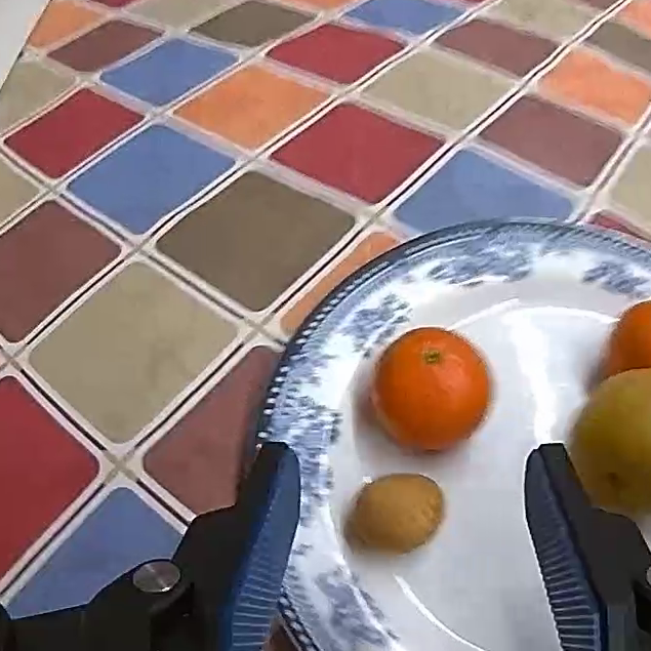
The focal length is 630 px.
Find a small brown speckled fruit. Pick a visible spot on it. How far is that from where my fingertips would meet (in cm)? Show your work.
Where the fingertips would meet: at (411, 464), depth: about 13.1 cm
Small brown speckled fruit: at (399, 507), depth: about 17.4 cm
Ahead = object depth - fingertip depth = 17.4 - 13.1 = 4.3 cm
Right of the fingertips: about -0.3 cm
Down from the fingertips: about 2.5 cm
Total distance = sqrt(ahead^2 + right^2 + down^2) = sqrt(4.3^2 + (-0.3)^2 + 2.5^2) = 5.0 cm
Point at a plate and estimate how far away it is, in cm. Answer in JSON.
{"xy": [433, 642], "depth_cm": 16.7}
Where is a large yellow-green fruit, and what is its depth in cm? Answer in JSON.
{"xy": [644, 419], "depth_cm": 17.6}
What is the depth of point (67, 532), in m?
0.18
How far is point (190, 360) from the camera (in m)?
0.23
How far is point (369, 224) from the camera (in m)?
0.28
